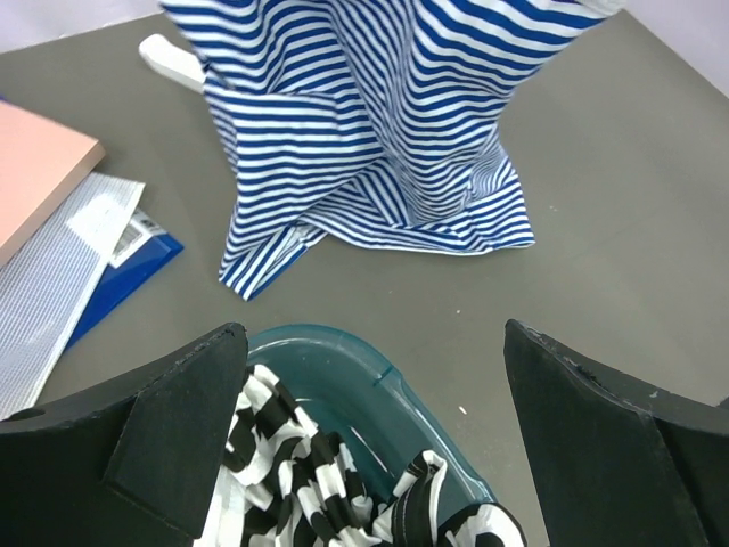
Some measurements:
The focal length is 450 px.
Between the table @ [638, 228] and the spot at [206, 446], the one that lies farther from the camera is the table @ [638, 228].
Between the spot at [370, 418] and the spot at [254, 230], the one that lies farther from the camera is the spot at [254, 230].
Between the spot at [583, 503] and the spot at [665, 385], the one that lies farther from the camera is the spot at [665, 385].
Between the spot at [54, 221] and the spot at [686, 406], the one that lies farther from the camera is the spot at [54, 221].
Measured in 3D, the distance from the spot at [206, 446] to the table @ [638, 228] is 506 millimetres.
Taking depth into account, the spot at [686, 406] and the spot at [665, 385] are 403 millimetres apart.
